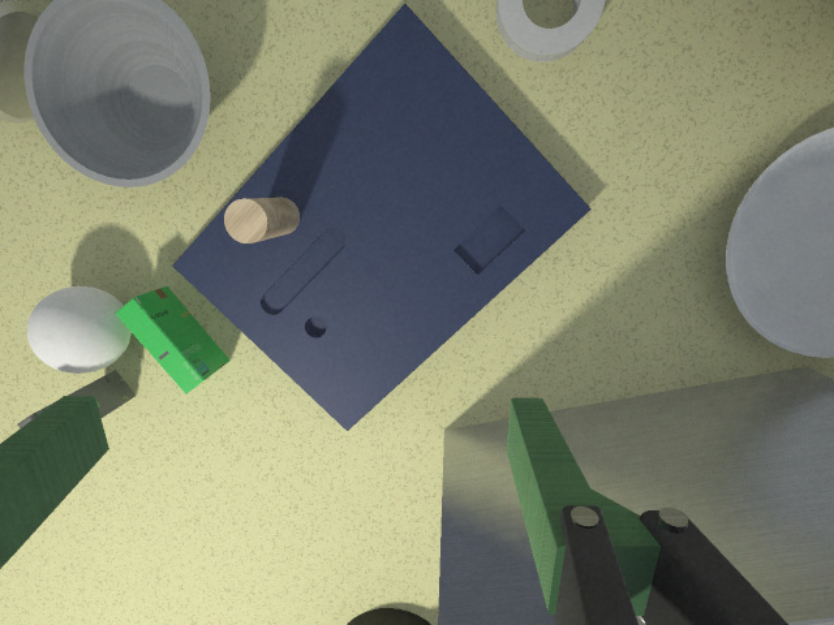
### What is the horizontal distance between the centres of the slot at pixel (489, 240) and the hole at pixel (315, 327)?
around 126 mm

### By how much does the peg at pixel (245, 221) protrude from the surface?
around 58 mm

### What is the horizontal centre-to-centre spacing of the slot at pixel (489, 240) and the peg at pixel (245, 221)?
around 131 mm

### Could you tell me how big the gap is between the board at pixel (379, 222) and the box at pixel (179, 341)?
around 20 mm

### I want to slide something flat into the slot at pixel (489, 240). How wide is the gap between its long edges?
around 22 mm

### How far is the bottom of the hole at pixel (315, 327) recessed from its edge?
around 6 mm

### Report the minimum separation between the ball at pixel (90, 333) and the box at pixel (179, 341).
around 6 mm

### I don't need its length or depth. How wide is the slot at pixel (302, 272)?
around 16 mm

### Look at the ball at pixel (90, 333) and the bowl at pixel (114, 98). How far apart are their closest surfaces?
around 73 mm

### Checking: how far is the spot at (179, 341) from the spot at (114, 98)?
around 156 mm

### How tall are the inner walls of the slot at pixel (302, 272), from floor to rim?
around 4 mm

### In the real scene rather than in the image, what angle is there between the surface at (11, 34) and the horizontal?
around 90°

